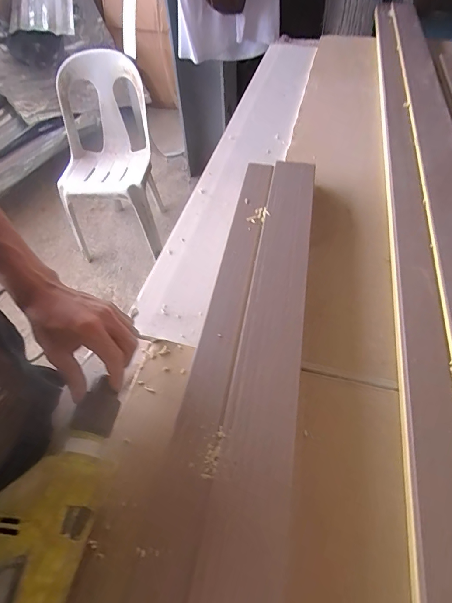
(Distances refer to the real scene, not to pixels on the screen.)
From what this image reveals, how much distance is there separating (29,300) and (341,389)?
1.136 ft

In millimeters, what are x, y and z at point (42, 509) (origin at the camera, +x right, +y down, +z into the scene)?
(-143, 161, 267)

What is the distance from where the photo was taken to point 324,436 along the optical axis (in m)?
0.359

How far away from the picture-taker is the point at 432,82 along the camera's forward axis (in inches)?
30.36

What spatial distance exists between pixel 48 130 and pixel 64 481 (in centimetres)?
264.4

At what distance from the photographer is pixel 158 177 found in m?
2.358

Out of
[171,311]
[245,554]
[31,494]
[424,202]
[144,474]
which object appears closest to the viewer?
[31,494]

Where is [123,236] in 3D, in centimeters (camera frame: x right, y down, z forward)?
(-59.7, -38.1, 197.7)

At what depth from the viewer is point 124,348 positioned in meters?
0.347

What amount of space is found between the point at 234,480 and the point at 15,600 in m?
0.180

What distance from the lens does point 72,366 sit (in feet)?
1.115

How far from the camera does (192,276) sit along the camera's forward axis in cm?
51.0

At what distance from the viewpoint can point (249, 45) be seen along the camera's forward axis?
5.935ft

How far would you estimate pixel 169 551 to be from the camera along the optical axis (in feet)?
1.000

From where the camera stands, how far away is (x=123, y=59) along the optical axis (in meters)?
1.536

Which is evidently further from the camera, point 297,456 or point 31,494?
point 297,456

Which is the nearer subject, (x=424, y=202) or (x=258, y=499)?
(x=258, y=499)

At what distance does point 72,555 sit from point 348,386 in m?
0.305

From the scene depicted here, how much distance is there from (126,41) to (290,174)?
1.455 meters

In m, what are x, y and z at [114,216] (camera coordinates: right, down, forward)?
(-0.683, -0.520, 2.081)

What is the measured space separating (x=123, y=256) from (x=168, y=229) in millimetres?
323

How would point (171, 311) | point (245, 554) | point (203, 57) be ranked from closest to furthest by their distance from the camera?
point (245, 554), point (171, 311), point (203, 57)
